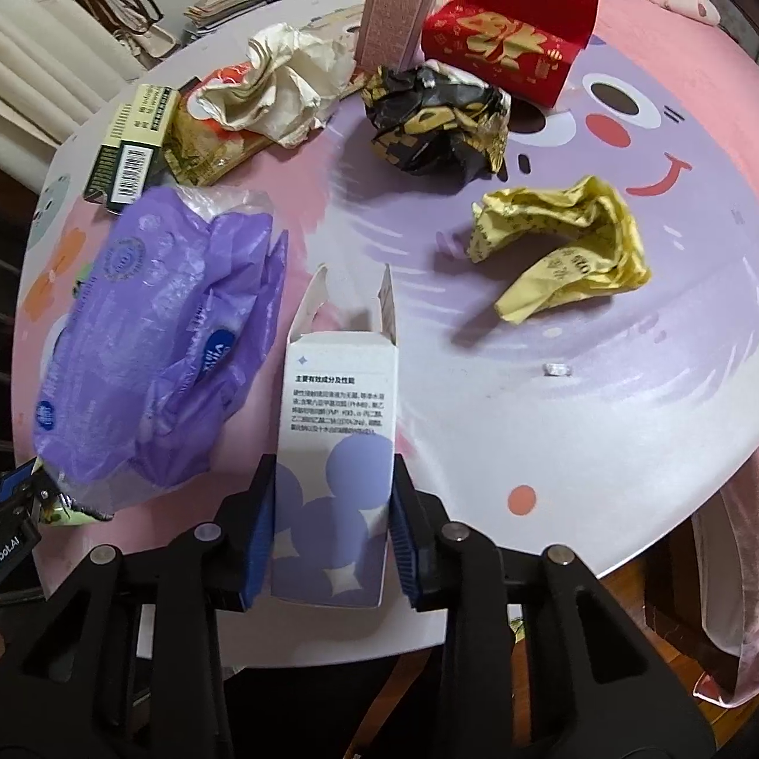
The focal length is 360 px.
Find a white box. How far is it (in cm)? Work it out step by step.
Pixel: (341, 378)
Opposite edges: (279, 432), (394, 438)
Apparent size = √((394 - 279)² + (438 - 432)²) = 115 px
Actual size ≈ 3.6 cm
Depth = focal length · actual size / apparent size = 360 · 3.6 / 115 = 11.3 cm
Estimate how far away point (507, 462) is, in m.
0.14
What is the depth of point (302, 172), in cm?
20.8
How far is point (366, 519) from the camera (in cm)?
10.4
